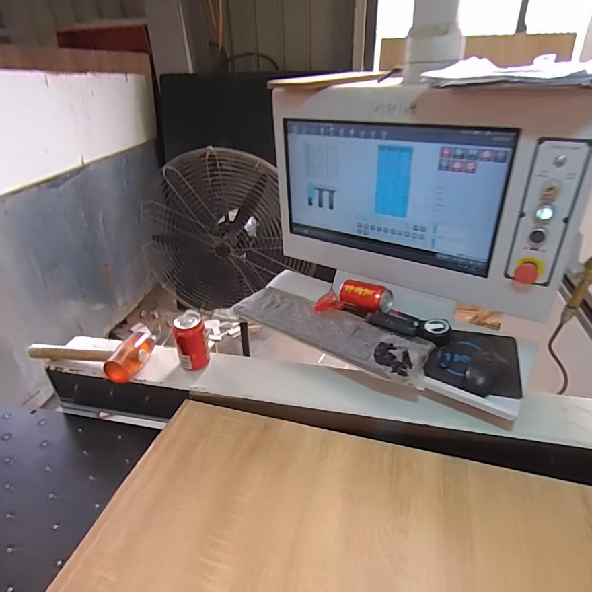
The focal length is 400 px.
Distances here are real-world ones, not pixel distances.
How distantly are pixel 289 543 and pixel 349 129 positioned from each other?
2.485ft

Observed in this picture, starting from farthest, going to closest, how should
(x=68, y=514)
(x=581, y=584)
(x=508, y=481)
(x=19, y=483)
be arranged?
(x=19, y=483) → (x=68, y=514) → (x=508, y=481) → (x=581, y=584)

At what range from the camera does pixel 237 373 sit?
853 millimetres

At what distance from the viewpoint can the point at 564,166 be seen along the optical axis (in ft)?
2.100

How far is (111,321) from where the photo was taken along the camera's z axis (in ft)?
8.519

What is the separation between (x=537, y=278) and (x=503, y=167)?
0.211 m

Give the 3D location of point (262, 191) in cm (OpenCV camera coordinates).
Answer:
(-11.1, -34.8, 132.1)

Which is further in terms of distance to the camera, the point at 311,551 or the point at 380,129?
the point at 380,129

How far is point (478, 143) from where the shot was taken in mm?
702

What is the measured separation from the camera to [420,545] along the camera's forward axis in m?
0.563

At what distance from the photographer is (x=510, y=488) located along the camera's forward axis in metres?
0.634

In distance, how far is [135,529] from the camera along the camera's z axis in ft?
1.957

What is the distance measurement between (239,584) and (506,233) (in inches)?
28.14

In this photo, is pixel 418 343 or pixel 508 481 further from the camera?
pixel 418 343

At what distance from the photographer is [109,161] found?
240.8 cm

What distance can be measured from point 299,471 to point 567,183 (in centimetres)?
65.0

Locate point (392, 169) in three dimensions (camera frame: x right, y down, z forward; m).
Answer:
(0.199, -0.262, 0.820)

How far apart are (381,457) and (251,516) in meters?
0.239

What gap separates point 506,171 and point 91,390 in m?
1.004

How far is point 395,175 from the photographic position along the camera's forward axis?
2.697 feet

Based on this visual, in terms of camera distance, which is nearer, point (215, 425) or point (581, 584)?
point (581, 584)

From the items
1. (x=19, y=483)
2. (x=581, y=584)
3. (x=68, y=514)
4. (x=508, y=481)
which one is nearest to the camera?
(x=581, y=584)

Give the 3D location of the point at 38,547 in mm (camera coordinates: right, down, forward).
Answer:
(-431, 421, 666)
